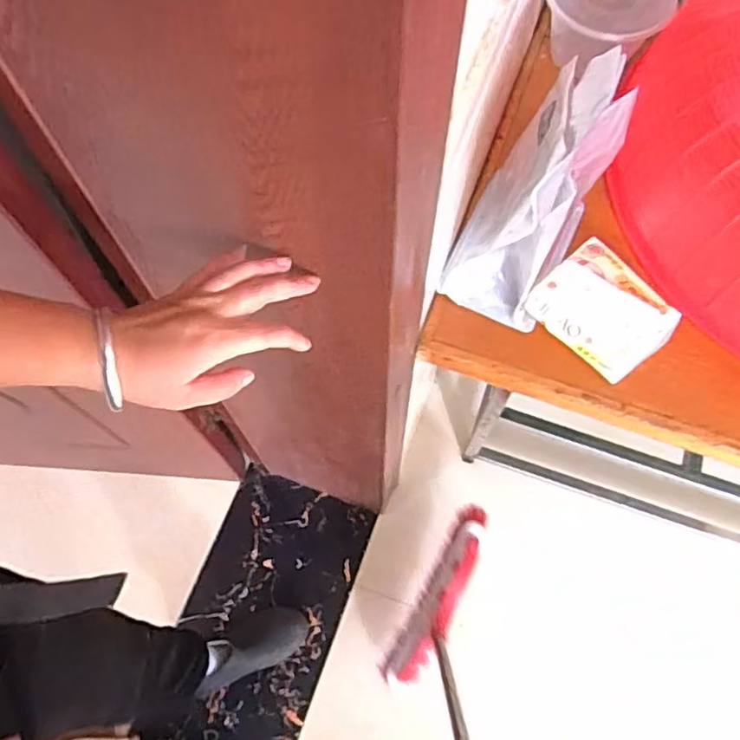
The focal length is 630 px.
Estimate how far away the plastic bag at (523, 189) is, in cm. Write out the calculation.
Opposite edges: (617, 46), (485, 317)
Actual size ≈ 29.3 cm
Apparent size = √((617 − 485)² + (317 − 46)²) = 301 px
Distance from the camera = focal length × actual size ÷ apparent size = 630 × 29.3 ÷ 301 = 61.3 cm
